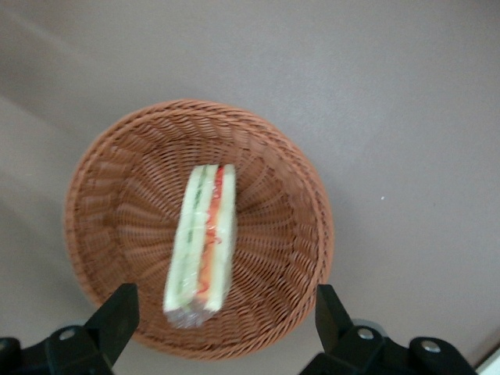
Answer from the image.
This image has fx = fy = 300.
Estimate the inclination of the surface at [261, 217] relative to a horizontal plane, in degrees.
10°.
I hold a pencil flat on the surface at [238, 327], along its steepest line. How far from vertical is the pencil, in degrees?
35°.
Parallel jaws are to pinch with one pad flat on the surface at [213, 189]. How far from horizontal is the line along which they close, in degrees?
49°.
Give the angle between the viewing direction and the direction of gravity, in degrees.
12°.
